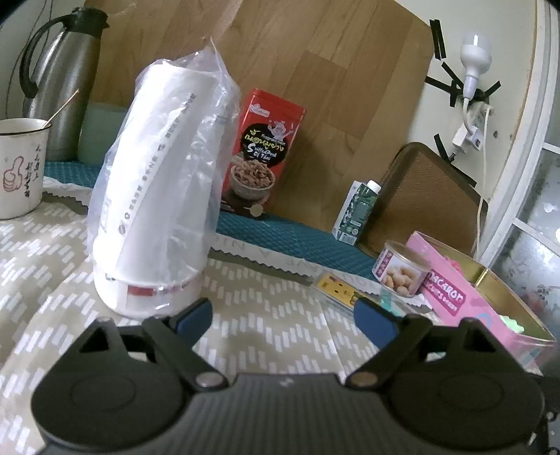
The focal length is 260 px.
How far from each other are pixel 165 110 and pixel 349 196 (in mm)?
420

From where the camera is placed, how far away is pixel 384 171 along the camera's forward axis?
51.6 centimetres

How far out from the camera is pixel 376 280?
36.6cm

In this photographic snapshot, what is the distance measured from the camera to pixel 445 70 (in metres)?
0.426

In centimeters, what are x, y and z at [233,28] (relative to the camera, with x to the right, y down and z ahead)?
(-9.5, -38.0, 34.6)

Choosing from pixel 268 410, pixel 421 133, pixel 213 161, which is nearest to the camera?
pixel 268 410

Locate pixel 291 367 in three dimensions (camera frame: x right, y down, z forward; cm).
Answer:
(0.3, 8.7, 16.4)

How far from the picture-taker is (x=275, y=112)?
339 mm

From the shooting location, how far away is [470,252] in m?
0.589

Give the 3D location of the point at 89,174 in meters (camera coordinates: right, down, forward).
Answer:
(-0.291, -0.098, 0.293)

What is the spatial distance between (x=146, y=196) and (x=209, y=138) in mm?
45

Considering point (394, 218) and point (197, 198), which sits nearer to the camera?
point (197, 198)

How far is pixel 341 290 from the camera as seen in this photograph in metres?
0.268

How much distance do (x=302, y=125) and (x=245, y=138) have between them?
0.517 feet

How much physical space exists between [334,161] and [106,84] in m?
0.486

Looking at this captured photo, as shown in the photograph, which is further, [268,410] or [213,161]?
[213,161]

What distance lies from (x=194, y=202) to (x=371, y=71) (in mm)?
466

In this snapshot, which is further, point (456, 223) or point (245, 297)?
point (456, 223)

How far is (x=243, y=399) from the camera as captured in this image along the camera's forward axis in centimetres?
4.9

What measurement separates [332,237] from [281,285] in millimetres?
243

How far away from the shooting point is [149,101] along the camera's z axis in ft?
0.349

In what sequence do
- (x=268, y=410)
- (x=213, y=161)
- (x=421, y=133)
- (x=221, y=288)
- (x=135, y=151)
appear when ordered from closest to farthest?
(x=268, y=410) < (x=135, y=151) < (x=213, y=161) < (x=221, y=288) < (x=421, y=133)

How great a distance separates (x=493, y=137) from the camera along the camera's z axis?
0.523 m
